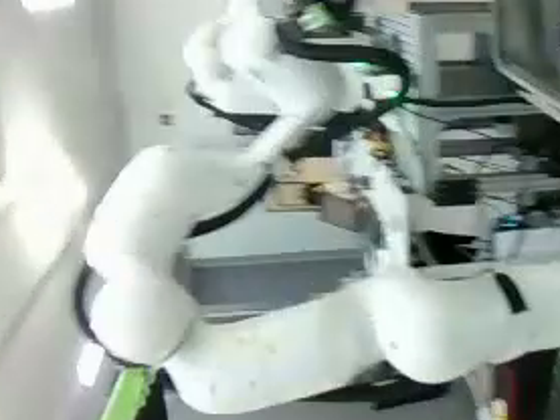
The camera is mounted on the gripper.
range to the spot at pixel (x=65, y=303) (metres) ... 4.17
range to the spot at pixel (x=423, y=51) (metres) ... 2.14
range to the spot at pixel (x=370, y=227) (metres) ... 2.97
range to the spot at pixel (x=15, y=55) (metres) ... 3.65
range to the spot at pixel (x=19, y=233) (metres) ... 3.59
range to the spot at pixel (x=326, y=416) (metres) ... 4.20
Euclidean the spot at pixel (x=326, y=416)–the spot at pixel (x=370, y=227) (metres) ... 1.69
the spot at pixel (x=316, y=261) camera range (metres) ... 5.76
